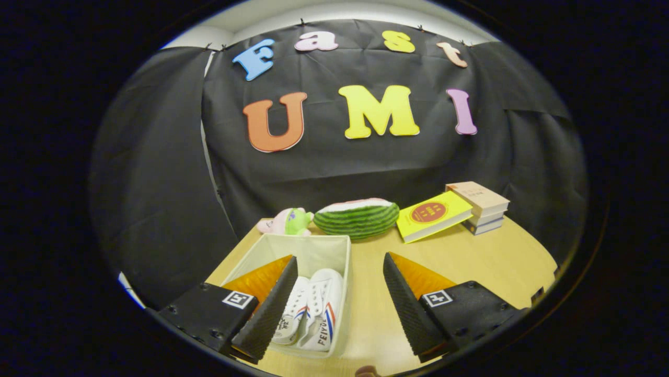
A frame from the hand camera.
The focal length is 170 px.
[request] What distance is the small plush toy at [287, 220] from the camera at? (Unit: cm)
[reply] Approximately 54.4 cm
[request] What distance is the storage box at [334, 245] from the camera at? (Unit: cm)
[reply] Approximately 33.1 cm
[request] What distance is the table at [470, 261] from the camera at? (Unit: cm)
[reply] Approximately 34.4 cm
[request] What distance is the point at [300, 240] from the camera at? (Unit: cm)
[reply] Approximately 33.6 cm
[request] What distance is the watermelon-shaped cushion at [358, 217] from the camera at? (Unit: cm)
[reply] Approximately 51.5 cm
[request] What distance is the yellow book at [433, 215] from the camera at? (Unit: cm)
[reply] Approximately 52.4 cm
